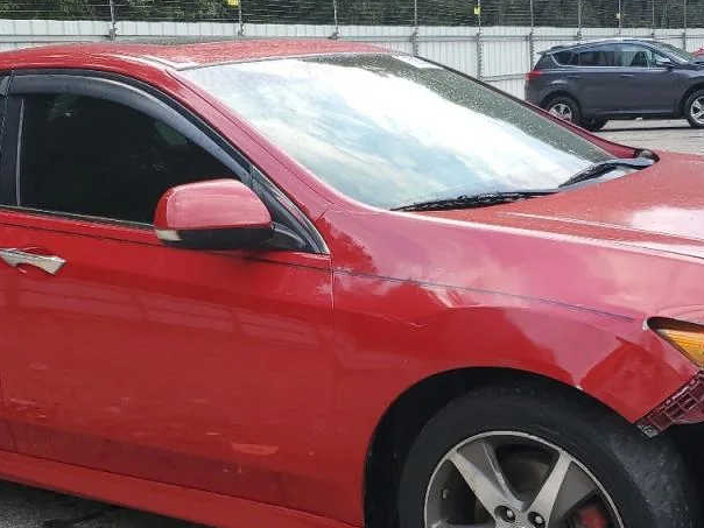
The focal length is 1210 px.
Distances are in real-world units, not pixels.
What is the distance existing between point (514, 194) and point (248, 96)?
0.85m

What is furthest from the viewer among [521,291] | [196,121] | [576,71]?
[576,71]

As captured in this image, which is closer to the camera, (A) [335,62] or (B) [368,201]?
(B) [368,201]

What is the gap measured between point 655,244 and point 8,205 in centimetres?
210

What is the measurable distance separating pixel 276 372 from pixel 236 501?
46 centimetres

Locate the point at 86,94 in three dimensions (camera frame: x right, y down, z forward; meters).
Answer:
(-0.82, -0.52, 3.83)

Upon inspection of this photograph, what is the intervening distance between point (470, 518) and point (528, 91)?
2106cm

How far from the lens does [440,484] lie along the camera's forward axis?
3.09 metres

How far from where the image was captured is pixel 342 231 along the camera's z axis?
3.21 m

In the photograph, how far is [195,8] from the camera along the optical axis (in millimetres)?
23951

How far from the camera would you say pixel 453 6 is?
102 ft

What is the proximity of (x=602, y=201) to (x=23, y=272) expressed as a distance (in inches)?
69.9

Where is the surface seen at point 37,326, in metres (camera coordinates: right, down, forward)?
(-0.98, 0.20, 3.79)

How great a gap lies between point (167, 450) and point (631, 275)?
1513 mm

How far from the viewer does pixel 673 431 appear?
292 cm

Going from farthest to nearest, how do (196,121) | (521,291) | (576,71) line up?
(576,71)
(196,121)
(521,291)

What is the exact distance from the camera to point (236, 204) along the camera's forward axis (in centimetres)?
319

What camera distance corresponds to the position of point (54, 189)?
3845 millimetres

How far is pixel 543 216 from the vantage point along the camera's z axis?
3205 millimetres

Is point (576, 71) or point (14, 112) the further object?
point (576, 71)

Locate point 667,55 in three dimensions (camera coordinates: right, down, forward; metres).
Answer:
(5.81, -3.83, 22.62)

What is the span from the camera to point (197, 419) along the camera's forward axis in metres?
3.47

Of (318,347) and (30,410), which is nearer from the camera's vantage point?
(318,347)
